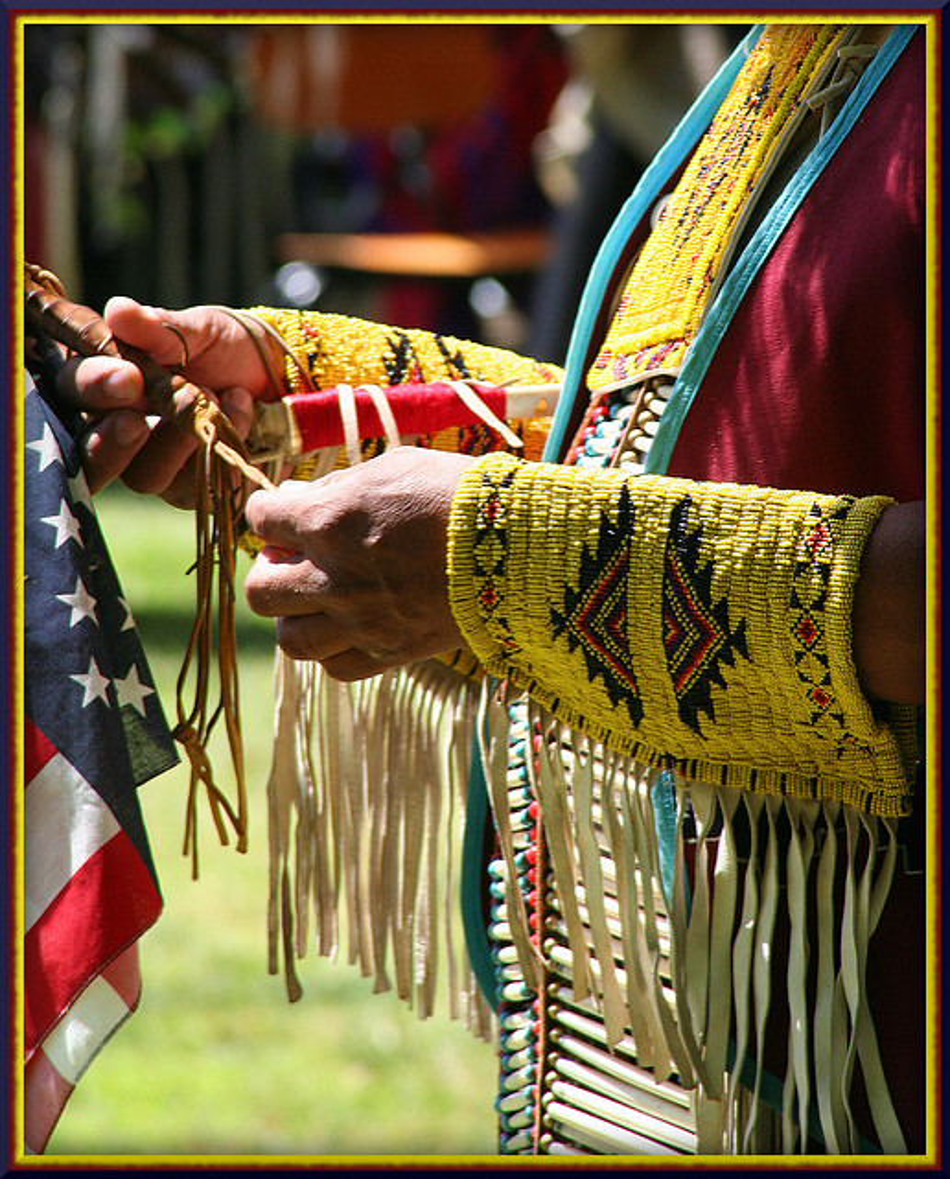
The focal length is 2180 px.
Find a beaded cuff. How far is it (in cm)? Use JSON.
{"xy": [682, 621], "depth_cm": 97.3}
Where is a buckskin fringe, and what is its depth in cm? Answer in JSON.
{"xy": [707, 936], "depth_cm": 104.6}
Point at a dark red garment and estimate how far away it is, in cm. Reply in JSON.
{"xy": [844, 420], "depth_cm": 102.1}
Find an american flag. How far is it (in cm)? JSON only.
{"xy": [78, 782], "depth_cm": 108.2}
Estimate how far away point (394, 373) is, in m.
1.27
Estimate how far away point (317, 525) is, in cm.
102.0
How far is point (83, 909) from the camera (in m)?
1.07
